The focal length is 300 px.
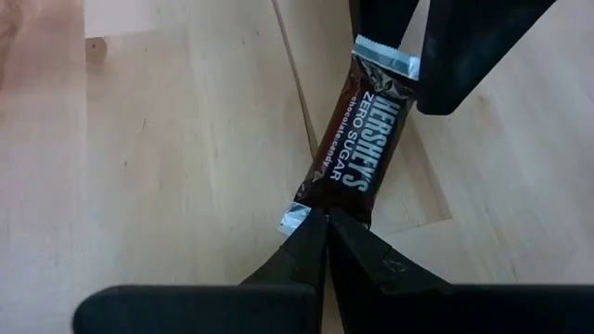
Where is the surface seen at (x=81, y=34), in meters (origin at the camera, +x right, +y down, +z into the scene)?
(-0.091, -0.056, 0.124)

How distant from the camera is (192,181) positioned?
0.352 feet

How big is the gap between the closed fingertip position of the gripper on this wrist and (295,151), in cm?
2.9

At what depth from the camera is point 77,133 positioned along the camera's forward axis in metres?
0.110

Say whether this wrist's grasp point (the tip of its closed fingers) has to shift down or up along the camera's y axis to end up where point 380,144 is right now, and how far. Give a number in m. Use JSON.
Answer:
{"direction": "up", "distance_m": 0.028}

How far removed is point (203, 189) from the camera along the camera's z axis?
0.350 feet

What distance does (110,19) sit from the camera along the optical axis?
0.419 feet

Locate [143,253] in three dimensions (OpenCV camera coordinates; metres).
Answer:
(-0.052, 0.028, 0.098)

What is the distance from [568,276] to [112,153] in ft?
0.555

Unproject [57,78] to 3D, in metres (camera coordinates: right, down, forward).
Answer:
(-0.095, -0.036, 0.117)

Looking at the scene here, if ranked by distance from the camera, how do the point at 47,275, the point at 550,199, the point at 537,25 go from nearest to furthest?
the point at 47,275 < the point at 550,199 < the point at 537,25

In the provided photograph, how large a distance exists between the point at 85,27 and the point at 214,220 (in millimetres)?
101

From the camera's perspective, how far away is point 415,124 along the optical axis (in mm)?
121

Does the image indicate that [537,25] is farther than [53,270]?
Yes

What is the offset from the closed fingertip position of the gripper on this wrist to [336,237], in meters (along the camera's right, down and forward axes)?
(0.000, 0.000, -0.023)

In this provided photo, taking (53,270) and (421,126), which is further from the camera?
(421,126)

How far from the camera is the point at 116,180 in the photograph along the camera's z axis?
10.6cm

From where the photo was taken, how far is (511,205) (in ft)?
0.369

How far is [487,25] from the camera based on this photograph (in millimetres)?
76

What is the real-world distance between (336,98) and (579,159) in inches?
4.01

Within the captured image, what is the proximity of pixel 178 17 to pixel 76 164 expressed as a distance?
74mm

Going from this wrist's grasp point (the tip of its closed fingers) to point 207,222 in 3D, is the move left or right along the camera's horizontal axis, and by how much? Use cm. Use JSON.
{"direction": "left", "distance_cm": 4.2}

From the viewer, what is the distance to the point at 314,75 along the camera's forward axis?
12.5 cm

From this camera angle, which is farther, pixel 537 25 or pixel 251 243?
pixel 537 25

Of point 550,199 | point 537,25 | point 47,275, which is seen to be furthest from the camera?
point 537,25

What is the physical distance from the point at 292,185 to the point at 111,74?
0.279 feet
